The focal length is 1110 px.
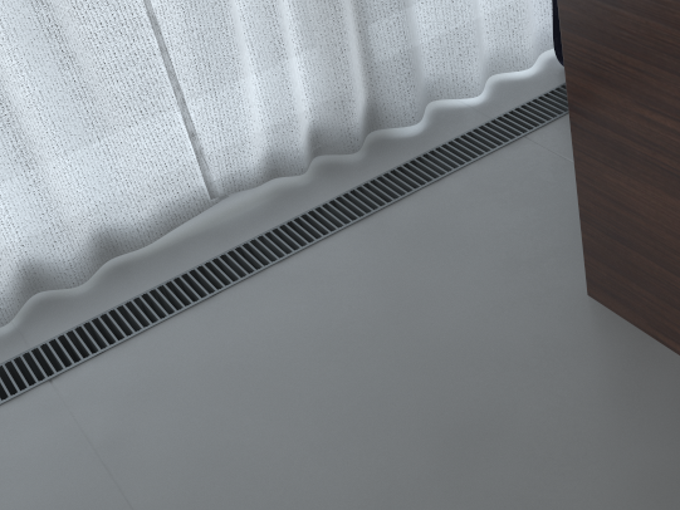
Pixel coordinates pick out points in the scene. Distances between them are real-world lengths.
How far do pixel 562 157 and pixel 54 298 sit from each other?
3.38ft

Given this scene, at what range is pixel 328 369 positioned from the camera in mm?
1841

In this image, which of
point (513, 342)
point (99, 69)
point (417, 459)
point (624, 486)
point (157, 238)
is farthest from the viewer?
point (157, 238)

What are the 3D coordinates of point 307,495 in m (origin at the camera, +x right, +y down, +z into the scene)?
(-0.05, 0.35, 1.63)

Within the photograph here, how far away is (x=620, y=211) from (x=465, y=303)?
0.36m

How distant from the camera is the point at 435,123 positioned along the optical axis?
2.43 metres

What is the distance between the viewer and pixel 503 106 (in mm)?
2431

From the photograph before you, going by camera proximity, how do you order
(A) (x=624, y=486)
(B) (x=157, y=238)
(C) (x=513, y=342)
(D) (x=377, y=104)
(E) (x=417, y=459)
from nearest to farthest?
(A) (x=624, y=486) < (E) (x=417, y=459) < (C) (x=513, y=342) < (B) (x=157, y=238) < (D) (x=377, y=104)

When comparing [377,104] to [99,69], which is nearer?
[99,69]

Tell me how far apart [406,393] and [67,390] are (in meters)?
0.60

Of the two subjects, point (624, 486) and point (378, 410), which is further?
point (378, 410)

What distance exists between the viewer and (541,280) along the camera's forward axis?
191 cm

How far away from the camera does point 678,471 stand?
4.94ft

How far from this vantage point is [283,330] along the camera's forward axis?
1950 millimetres

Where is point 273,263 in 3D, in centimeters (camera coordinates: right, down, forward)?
(-12, 2, 212)

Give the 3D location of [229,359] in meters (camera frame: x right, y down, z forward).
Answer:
(-0.19, 0.18, 1.92)

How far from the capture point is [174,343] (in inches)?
78.2

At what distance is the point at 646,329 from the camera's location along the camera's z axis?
1.74 meters

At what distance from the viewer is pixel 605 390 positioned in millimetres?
1664

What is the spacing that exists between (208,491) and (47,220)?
2.21 feet

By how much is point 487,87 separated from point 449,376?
0.96 meters

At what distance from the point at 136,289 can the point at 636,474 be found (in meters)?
1.04

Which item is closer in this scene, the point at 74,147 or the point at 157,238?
the point at 74,147
